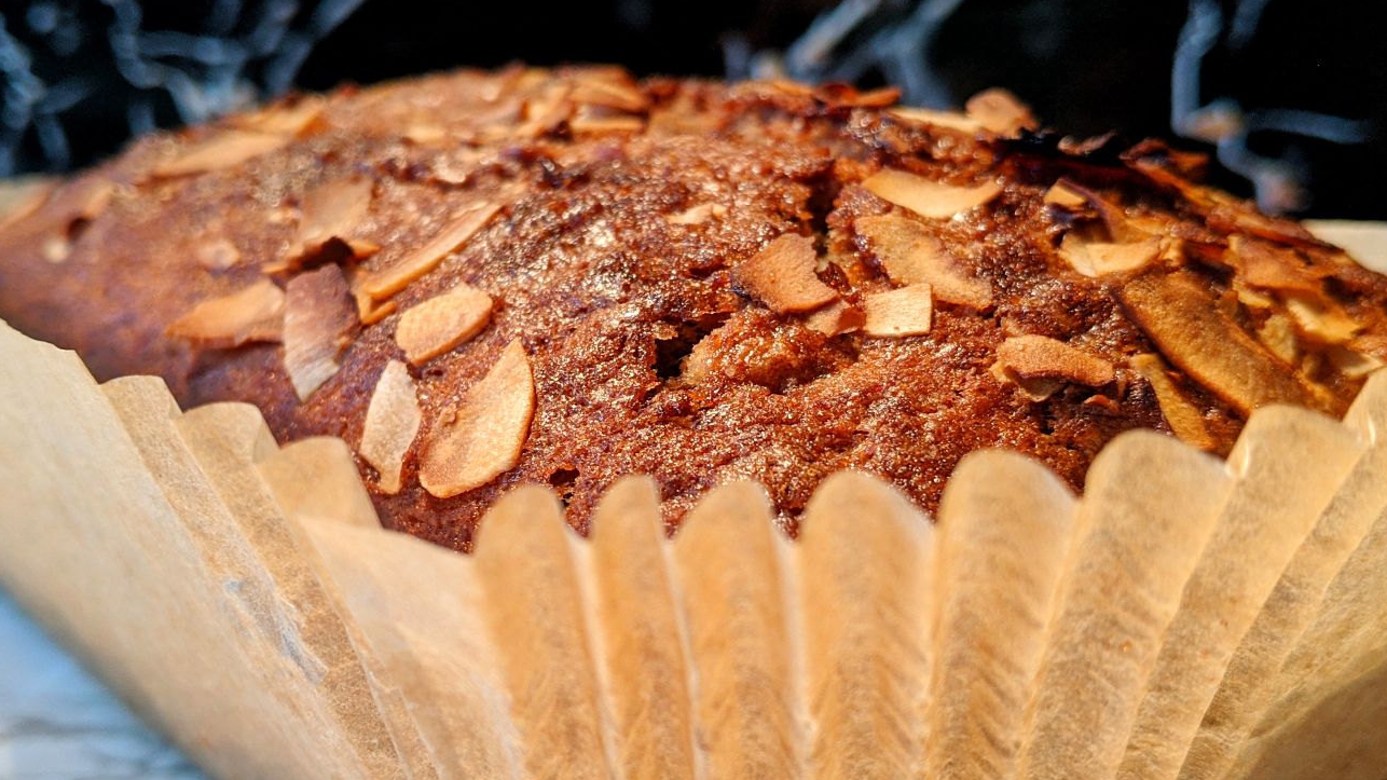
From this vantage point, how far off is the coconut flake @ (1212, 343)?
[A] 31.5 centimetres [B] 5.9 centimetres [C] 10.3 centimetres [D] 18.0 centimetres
D
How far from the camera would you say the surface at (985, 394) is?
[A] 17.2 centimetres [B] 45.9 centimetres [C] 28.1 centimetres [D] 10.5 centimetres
A
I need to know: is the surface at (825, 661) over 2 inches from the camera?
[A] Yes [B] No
A
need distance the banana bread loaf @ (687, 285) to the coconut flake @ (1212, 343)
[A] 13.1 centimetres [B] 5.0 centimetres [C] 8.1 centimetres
B
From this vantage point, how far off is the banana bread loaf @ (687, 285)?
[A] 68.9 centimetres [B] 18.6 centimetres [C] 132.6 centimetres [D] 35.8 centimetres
B
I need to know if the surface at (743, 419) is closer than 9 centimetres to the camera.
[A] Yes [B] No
B
